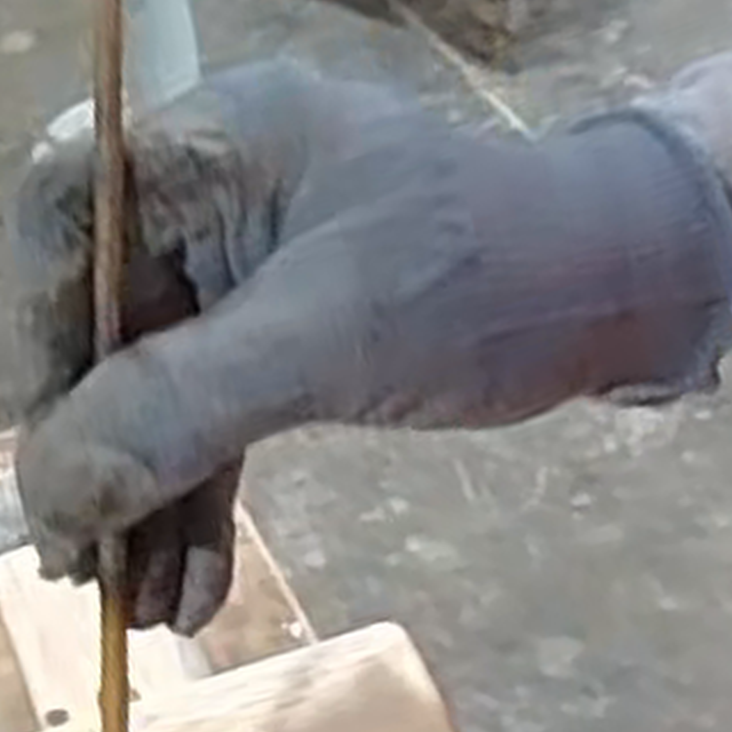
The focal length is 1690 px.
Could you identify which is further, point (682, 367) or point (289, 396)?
point (682, 367)

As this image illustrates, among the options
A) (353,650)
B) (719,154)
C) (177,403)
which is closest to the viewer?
(177,403)

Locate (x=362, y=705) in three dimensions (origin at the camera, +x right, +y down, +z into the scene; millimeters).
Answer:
(-1, 72, 357)

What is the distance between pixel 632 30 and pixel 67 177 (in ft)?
6.39

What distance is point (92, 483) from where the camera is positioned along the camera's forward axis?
26.2 cm

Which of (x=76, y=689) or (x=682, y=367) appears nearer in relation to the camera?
(x=682, y=367)

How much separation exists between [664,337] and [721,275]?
0.047 feet

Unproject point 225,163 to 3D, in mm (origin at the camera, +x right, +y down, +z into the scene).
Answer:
(-23, -33, 278)

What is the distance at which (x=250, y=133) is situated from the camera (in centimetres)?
28.2

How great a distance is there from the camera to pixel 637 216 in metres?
0.30

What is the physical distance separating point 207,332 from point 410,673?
12.1cm

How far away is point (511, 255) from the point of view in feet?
0.94

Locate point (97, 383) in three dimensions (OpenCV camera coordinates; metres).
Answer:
(-0.043, 0.003, 0.269)

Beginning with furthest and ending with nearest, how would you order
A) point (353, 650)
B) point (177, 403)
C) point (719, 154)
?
point (353, 650) > point (719, 154) > point (177, 403)

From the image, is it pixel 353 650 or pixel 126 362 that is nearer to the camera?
pixel 126 362

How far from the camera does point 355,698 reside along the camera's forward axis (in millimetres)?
359

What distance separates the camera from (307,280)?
0.904ft

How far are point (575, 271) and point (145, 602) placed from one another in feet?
0.31

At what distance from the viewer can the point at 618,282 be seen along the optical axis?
11.69 inches

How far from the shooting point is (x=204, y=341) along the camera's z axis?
0.894 feet

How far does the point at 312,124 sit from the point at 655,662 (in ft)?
4.25

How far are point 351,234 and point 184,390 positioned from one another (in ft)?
0.12

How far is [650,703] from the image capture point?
1.49 meters
